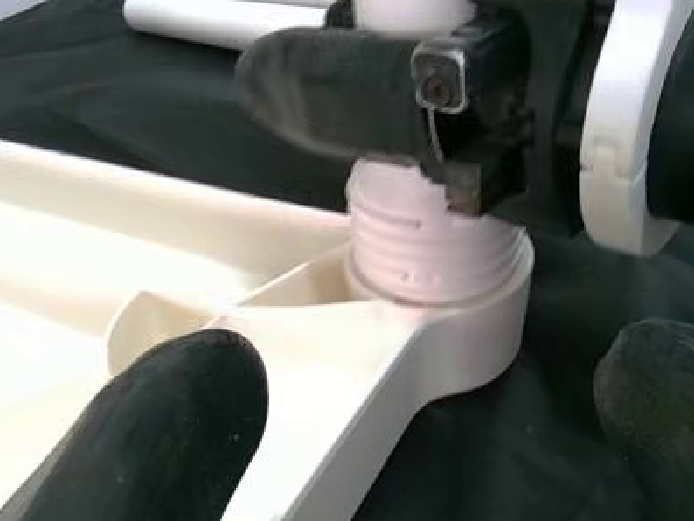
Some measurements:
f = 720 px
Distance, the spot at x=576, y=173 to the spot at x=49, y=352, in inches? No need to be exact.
around 8 in
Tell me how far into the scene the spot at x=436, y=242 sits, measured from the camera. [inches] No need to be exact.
around 7 in
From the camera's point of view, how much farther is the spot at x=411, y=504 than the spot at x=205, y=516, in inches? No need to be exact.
around 5 in
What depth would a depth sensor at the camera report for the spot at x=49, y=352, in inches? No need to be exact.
around 10 in
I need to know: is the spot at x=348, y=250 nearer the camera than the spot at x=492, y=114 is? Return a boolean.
false
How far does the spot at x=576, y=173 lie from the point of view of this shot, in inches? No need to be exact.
around 5 in
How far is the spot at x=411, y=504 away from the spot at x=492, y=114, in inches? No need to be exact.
around 4 in
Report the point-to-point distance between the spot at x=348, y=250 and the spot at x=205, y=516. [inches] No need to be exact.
around 6 in
